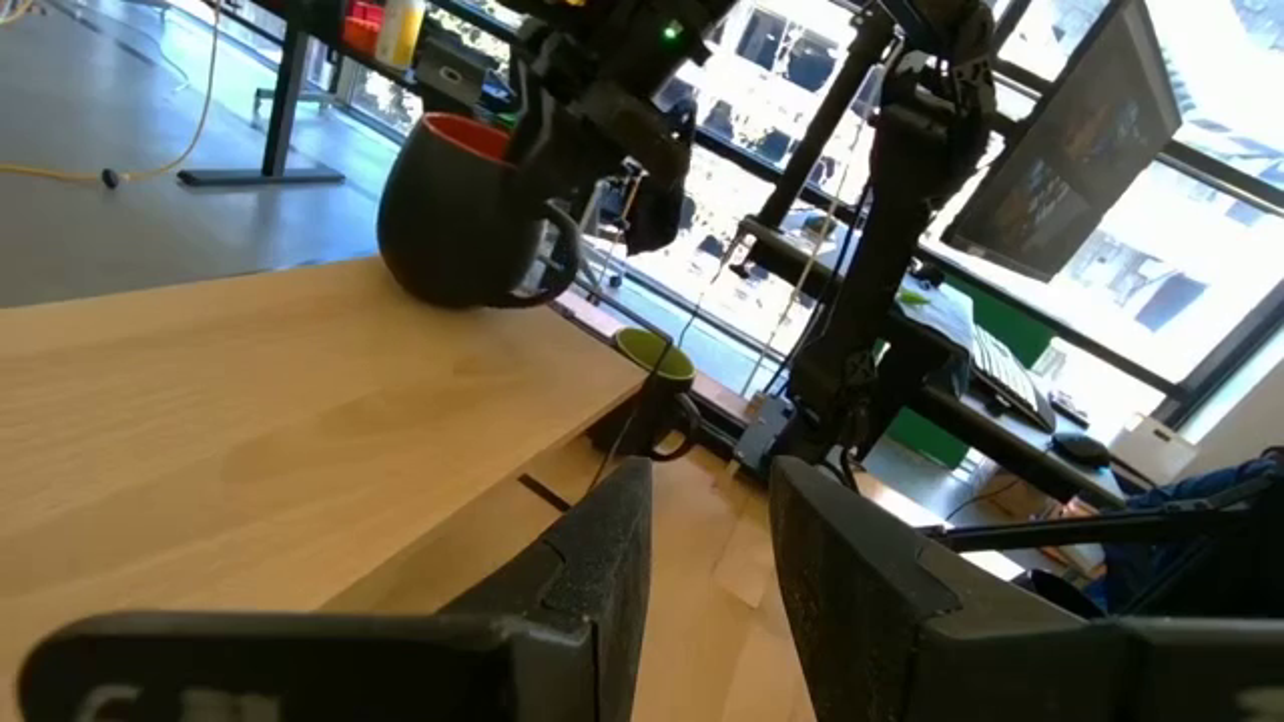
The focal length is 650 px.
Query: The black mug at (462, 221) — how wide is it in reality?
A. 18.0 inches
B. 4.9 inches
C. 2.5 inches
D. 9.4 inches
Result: B. 4.9 inches
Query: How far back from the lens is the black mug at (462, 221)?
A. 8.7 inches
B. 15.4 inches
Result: B. 15.4 inches
